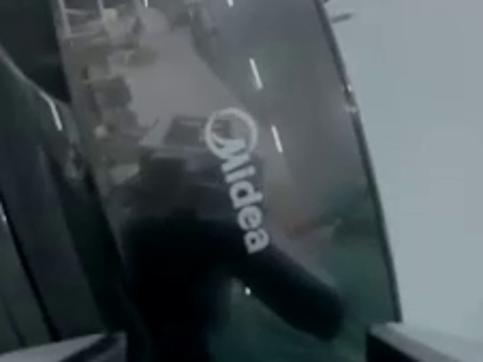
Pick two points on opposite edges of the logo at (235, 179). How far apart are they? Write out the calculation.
Physical size ≈ 3.8 cm
Opposite edges: (228, 108), (240, 227)
Size in pixels = sqrt((240 - 228)^2 + (227 - 108)^2) = 120 px
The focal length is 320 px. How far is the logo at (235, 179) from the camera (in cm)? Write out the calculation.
Depth = focal length * physical size / size in pixels = 320 * 3.8 / 120 = 10.1 cm
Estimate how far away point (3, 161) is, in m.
0.077
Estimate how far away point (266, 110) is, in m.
0.103
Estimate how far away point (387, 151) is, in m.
0.943
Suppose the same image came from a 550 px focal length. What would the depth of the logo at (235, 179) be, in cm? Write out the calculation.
Depth = focal length * physical size / size in pixels = 550 * 3.8 / 120 = 17.4 cm
